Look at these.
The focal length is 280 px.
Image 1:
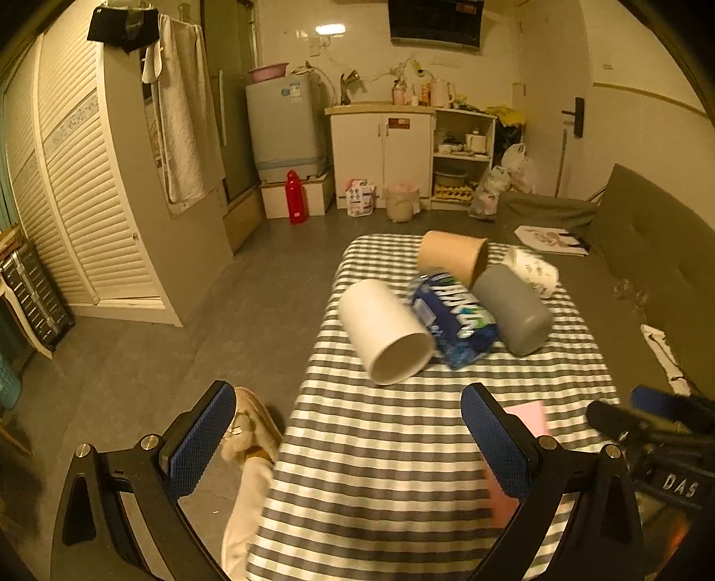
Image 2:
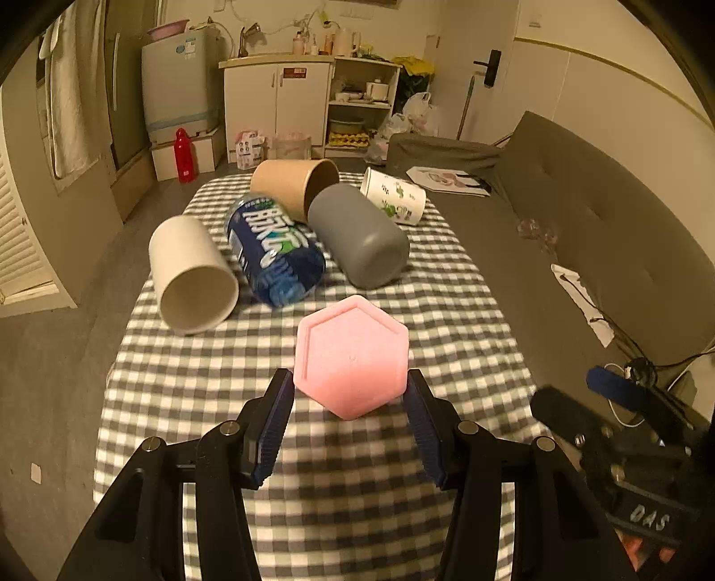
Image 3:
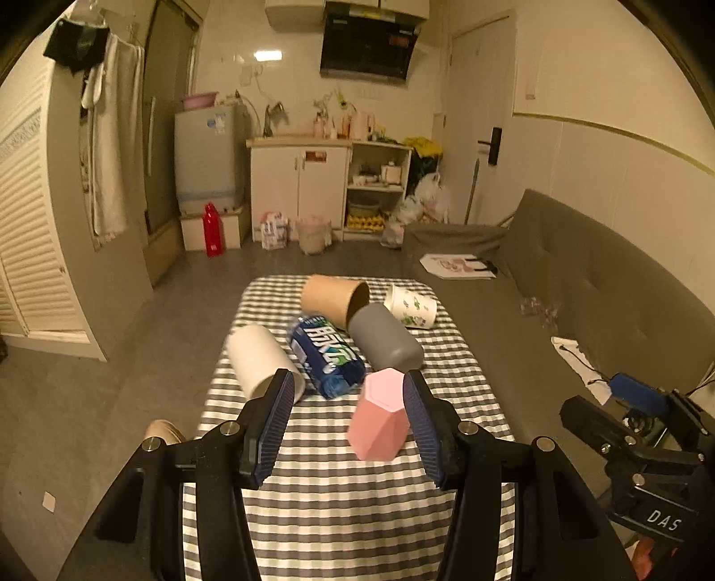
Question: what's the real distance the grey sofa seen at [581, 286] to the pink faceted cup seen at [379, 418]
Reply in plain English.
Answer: About 100.8 centimetres apart.

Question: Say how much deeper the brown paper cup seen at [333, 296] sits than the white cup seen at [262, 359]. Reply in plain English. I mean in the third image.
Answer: 11.8 centimetres, approximately.

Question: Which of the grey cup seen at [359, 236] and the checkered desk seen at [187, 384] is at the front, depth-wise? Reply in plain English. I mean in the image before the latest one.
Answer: That would be the checkered desk.

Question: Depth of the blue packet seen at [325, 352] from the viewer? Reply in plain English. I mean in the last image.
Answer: That's 31.4 centimetres.

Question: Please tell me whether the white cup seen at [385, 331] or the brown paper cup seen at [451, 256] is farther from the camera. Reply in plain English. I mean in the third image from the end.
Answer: I think the brown paper cup.

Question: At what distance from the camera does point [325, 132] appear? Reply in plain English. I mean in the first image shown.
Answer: That's 175.1 centimetres.

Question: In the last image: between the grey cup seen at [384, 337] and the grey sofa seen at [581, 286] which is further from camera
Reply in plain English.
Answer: The grey sofa is the farther one.

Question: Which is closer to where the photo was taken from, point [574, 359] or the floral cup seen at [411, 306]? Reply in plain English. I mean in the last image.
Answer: The floral cup seen at [411, 306] is in front.

